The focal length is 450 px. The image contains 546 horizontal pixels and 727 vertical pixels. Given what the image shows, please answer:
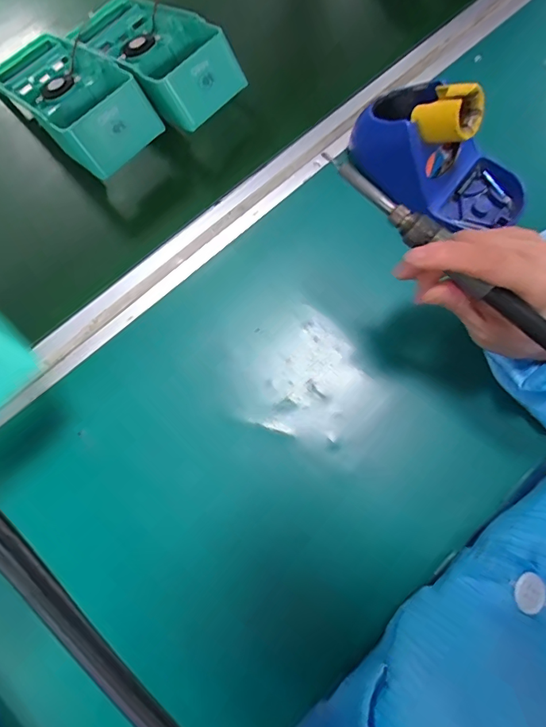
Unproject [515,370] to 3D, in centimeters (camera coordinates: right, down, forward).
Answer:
(17.6, 0.5, 32.6)

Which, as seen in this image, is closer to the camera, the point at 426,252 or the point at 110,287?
the point at 426,252

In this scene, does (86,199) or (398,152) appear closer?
(398,152)

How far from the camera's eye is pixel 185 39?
423 mm

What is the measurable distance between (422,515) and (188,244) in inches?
14.52

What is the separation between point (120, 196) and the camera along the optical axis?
1.372ft

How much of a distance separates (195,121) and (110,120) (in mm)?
74

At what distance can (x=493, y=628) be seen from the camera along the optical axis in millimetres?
229

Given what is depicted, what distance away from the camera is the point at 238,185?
41.2cm

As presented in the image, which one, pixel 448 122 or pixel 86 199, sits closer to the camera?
pixel 448 122

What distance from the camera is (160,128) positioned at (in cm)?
40.2

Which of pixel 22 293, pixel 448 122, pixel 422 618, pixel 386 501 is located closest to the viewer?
pixel 422 618

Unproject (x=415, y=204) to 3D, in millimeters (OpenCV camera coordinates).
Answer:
(122, -136, 386)

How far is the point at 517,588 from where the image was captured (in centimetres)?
23.8

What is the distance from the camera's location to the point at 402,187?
382 millimetres

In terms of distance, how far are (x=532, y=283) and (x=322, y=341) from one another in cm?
24.5

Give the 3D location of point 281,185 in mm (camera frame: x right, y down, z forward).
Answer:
(8, -166, 419)

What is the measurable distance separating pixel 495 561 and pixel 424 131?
0.31m

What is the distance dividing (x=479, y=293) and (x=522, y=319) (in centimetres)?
2.9

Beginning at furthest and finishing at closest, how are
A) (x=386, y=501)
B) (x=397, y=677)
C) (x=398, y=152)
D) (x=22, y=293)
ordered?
(x=386, y=501), (x=22, y=293), (x=398, y=152), (x=397, y=677)

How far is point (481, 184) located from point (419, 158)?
78 millimetres

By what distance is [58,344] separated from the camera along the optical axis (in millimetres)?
375

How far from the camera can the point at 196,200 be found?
1.362ft
